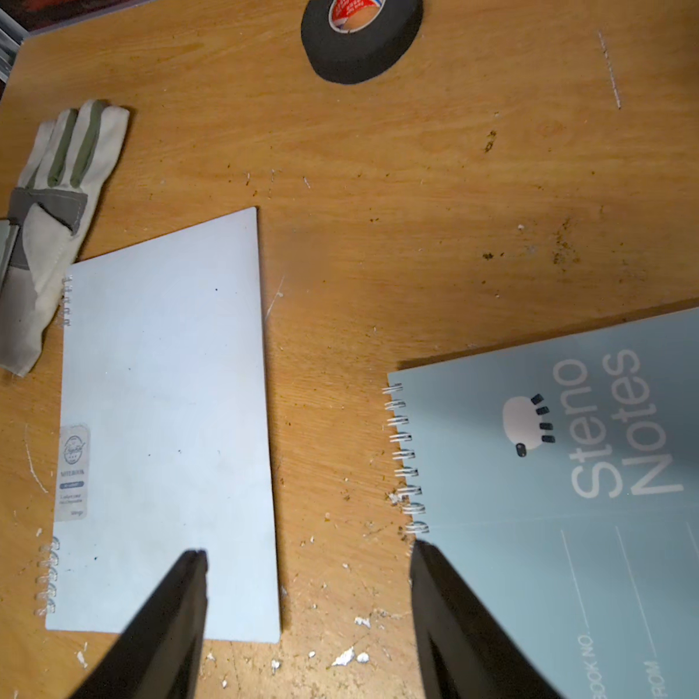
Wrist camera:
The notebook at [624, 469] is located seventeen centimetres from the end effector's fingertips.
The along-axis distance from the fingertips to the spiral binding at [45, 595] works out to twelve centimetres.
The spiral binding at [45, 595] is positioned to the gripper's left.
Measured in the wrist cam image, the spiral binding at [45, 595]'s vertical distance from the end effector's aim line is nineteen centimetres down.
